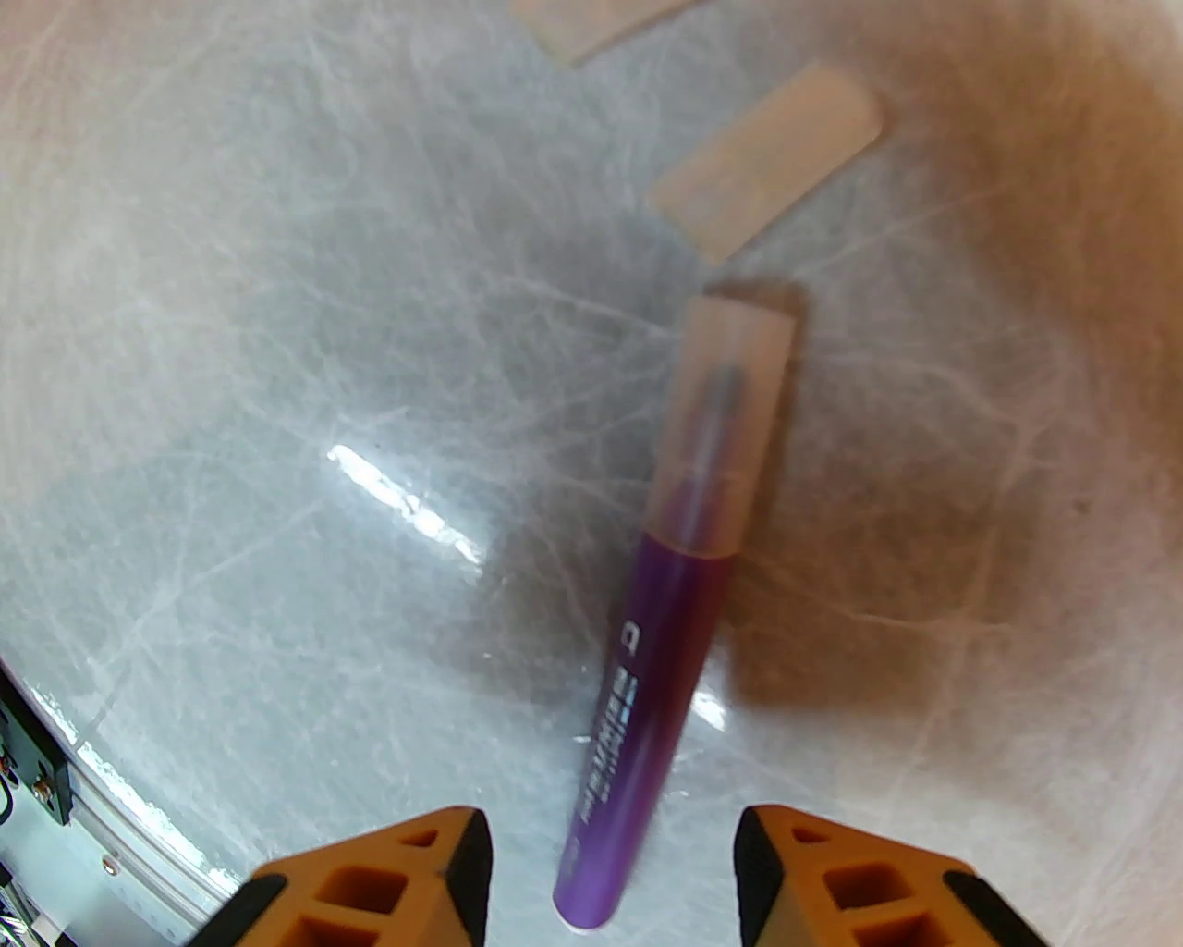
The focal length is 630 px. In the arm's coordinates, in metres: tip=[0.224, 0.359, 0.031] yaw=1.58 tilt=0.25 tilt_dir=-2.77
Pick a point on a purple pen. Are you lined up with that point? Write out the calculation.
Purple pen: at (666, 629)
Going straight down, the gripper lands at: (619, 767)
Gap right in the image ≈ 0.007 m
Gap up in the image ≈ 0.028 m
Image right, in the arm's axes = (cos(yaw), sin(yaw)) = (cos(1.58), sin(1.58)) = (-0.009, 1.000)
Image up, in the arm's axes = (-sin(yaw), cos(yaw)) = (-1.000, -0.009)
Move = gap right · image right + gap up · image up = 0.007 · (-0.009, 1.000) + 0.028 · (-1.000, -0.009) = (-0.028, 0.007) m
Target = tip + move = (0.224, 0.359) + (-0.028, 0.007) = (0.196, 0.366) m
Length of the move = √((-0.028)² + 0.007²) = 0.029 m
Lined up (within 0.02 m)? 0.029 ≥ 0.02, so no
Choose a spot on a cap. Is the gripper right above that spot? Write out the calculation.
Cap: at (725, 417)
Going straight down, the gripper lands at: (619, 767)
Gap right in the image ≈ 0.016 m
Gap up in the image ≈ 0.061 m
Image right, in the arm's axes = (cos(yaw), sin(yaw)) = (cos(1.58), sin(1.58)) = (-0.009, 1.000)
Image up, in the arm's axes = (-sin(yaw), cos(yaw)) = (-1.000, -0.009)
Move = gap right · image right + gap up · image up = 0.016 · (-0.009, 1.000) + 0.061 · (-1.000, -0.009) = (-0.061, 0.015) m
Target = tip + move = (0.224, 0.359) + (-0.061, 0.015) = (0.163, 0.374) m
Length of the move = √((-0.061)² + 0.015²) = 0.063 m
Lined up (within 0.02 m)? 0.063 ≥ 0.02, so no
